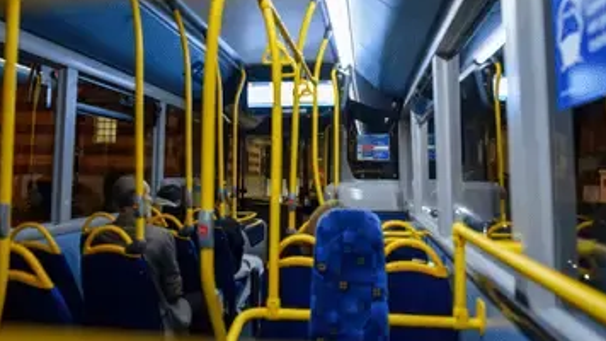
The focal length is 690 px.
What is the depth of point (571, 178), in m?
2.341
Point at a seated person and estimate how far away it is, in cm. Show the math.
Position in the image: (155, 256)
Edge pixels: (118, 179), (188, 328)
Size in pixels = √((188 - 118)² + (328 - 179)²) = 165 px
True size ≈ 78.1 cm
Distance from the camera = focal length · true size / size in pixels = 690 · 78.1 / 165 = 326.6 cm
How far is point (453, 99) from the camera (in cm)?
446.5
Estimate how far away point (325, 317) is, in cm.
246.3
